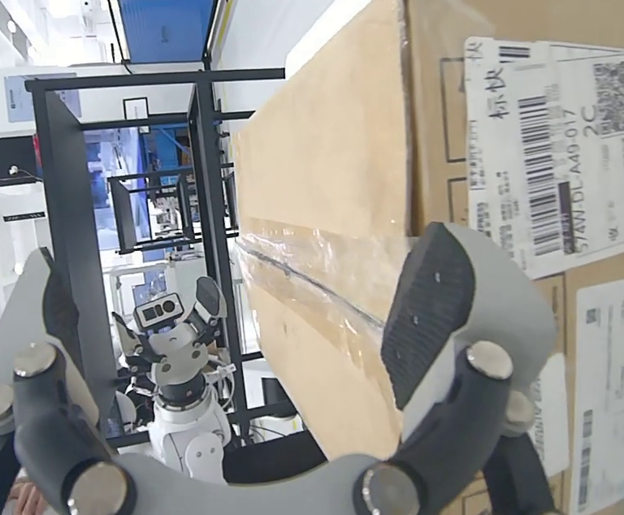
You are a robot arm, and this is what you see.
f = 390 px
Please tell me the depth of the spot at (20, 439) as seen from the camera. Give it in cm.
6.4 centimetres
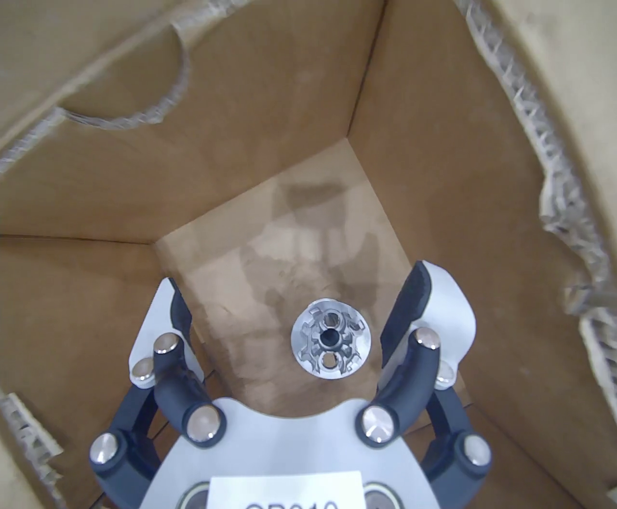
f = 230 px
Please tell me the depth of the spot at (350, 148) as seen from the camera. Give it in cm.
22.0 centimetres
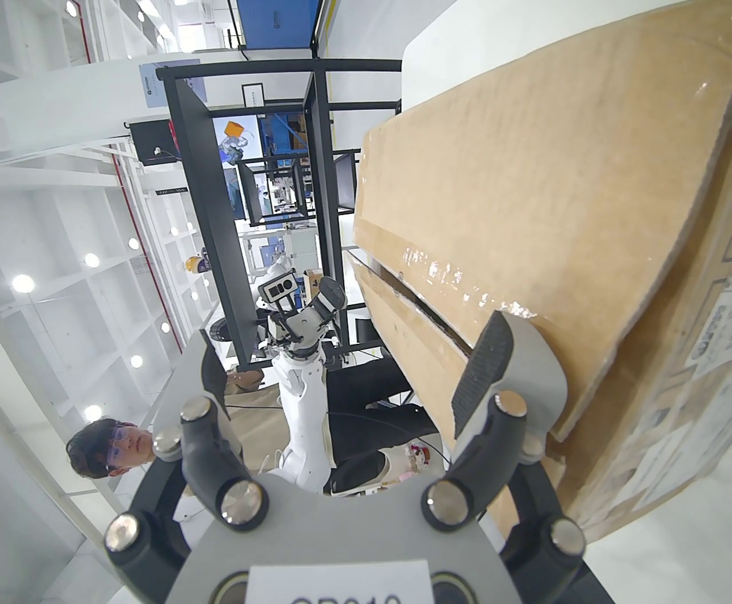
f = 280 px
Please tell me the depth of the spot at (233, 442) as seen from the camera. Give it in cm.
7.6 centimetres
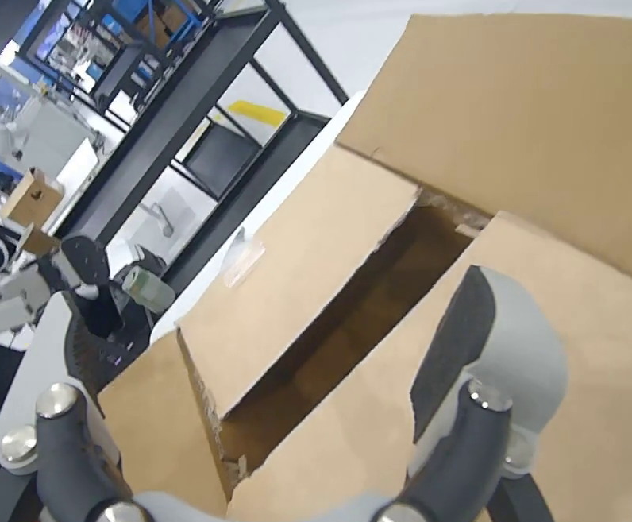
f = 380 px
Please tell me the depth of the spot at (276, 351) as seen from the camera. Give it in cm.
27.6 centimetres
